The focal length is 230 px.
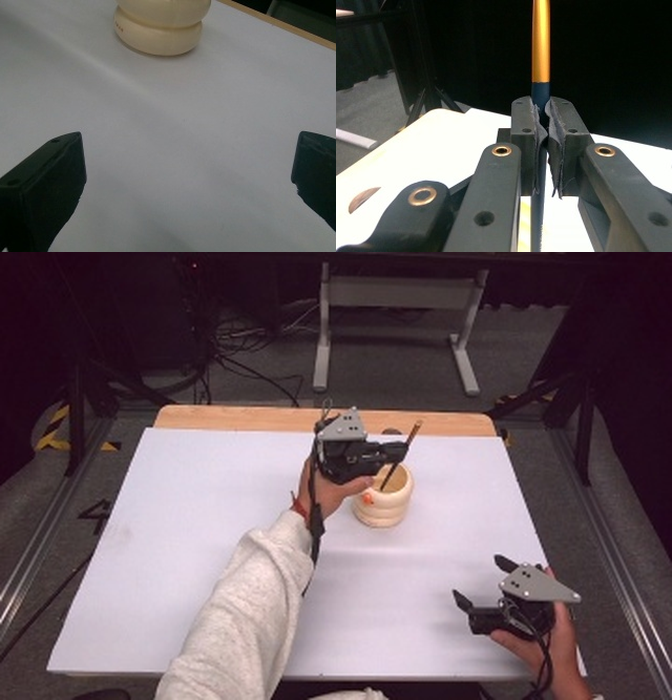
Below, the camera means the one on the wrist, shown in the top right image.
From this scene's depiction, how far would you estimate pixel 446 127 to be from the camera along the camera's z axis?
470 millimetres

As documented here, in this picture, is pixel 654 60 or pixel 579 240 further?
pixel 654 60

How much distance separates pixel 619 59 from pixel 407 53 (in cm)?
111.6

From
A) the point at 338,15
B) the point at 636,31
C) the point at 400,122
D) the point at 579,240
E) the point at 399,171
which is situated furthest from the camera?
the point at 400,122

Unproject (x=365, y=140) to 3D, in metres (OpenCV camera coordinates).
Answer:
(-0.835, 0.086, 1.451)

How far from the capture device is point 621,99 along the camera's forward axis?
0.701 metres

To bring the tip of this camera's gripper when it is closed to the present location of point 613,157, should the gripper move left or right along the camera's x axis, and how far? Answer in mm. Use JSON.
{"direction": "right", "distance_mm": 21}

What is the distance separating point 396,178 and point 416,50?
1.035m

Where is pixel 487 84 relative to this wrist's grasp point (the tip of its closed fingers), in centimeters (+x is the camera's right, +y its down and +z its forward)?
(-8.8, -19.0, 97.6)

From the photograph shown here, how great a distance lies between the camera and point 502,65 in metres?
0.983

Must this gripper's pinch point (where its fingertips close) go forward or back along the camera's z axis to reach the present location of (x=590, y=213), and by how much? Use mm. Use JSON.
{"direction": "back", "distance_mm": 32}

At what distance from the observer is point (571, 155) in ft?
0.267

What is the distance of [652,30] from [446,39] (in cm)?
88.2

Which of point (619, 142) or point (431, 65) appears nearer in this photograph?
point (619, 142)

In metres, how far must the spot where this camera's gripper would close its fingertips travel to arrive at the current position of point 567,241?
0.205

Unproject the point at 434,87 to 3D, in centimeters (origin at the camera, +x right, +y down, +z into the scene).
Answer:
(-39.5, -21.9, 134.5)

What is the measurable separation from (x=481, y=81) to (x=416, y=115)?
1.642ft

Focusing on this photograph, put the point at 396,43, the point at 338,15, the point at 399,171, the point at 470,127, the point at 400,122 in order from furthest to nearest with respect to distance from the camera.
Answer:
the point at 400,122 → the point at 396,43 → the point at 338,15 → the point at 470,127 → the point at 399,171

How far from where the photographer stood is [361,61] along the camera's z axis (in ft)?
7.120

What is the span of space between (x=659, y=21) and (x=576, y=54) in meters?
0.245

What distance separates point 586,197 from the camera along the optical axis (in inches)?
3.13

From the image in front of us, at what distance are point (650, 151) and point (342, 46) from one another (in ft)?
7.781

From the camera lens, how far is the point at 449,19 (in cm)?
105.6

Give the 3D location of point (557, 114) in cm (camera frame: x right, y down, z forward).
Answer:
(2.3, -0.5, 9.6)

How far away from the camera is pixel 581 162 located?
0.079 m

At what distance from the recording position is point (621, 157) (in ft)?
0.229

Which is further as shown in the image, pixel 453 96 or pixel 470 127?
pixel 453 96
